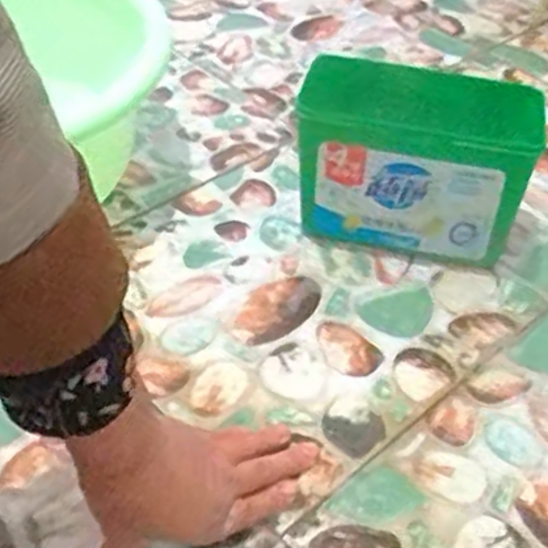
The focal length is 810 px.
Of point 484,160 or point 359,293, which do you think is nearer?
point 484,160

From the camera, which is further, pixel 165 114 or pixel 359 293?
pixel 165 114

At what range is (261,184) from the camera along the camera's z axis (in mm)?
733

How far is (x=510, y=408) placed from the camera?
0.561 metres

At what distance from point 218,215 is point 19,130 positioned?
411 mm

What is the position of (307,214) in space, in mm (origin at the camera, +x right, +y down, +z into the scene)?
(28, -49, 668)

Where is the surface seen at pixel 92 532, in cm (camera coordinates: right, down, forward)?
(-10.4, 14.9, 48.9)

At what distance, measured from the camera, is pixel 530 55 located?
0.903 meters

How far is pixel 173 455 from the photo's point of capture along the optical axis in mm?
434

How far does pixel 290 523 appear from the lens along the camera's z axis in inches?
19.75

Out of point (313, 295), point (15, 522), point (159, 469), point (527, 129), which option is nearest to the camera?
point (159, 469)

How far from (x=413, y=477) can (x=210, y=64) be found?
0.516m

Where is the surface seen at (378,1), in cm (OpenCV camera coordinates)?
(13.4, -35.1, 102.0)

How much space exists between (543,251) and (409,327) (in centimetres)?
15.5

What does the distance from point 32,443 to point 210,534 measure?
14.4 cm

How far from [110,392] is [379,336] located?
27.2 centimetres

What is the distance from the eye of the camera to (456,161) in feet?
1.916

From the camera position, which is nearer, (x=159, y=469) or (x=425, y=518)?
(x=159, y=469)

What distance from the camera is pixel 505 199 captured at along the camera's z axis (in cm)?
60.2

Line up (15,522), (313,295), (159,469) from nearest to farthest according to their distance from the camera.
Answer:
(159,469), (15,522), (313,295)

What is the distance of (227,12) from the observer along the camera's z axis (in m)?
0.973

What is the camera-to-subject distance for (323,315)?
2.034 feet

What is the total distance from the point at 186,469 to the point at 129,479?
0.041m
